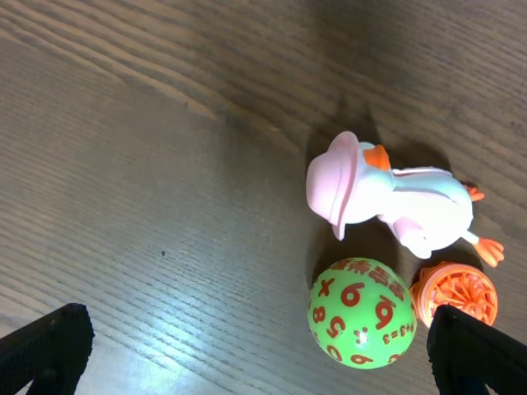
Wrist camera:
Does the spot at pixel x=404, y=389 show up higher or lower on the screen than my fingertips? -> In the image, the spot at pixel x=404, y=389 appears lower than the fingertips.
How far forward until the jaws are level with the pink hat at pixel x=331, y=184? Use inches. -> I'd say 5.1 inches.
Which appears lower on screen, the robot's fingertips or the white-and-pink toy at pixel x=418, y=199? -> In the image, the robot's fingertips appear lower than the white-and-pink toy at pixel x=418, y=199.
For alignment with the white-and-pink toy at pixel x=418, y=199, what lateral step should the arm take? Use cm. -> Should be 10.1 centimetres right.
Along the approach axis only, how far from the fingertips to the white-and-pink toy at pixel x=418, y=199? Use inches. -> 4.9 inches more.
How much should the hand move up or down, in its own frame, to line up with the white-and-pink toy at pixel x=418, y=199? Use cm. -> It's 2.4 centimetres down in the gripper's frame.
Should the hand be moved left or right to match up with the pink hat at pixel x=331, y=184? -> I'm going with right.
